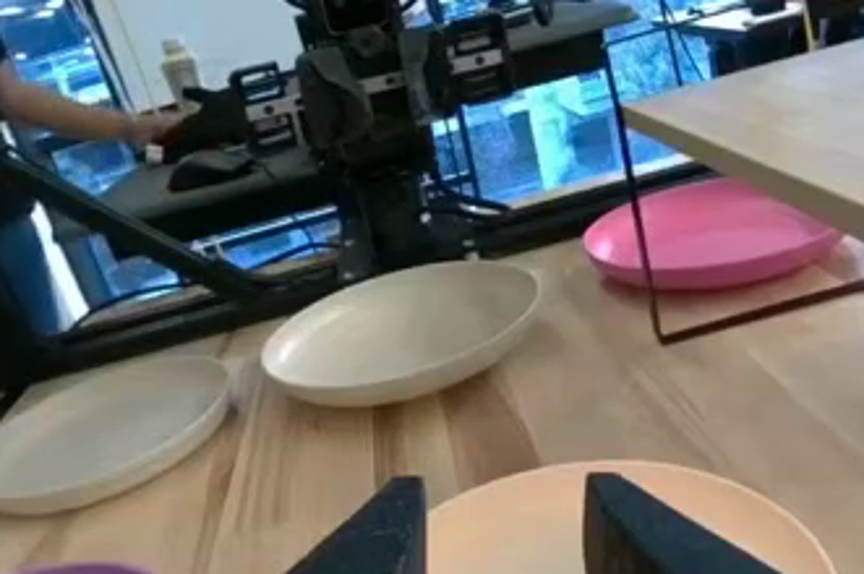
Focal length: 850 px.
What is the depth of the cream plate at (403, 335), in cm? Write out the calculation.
True size ≈ 19.4 cm
Edges: (269, 374), (540, 297)
Size in pixels = √((540 − 269)² + (374 − 297)²) = 282 px
Distance = focal length × true size ÷ size in pixels = 850 × 19.4 ÷ 282 = 58.5 cm
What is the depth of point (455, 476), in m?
0.450
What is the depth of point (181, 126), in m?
1.276
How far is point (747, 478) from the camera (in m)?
0.387
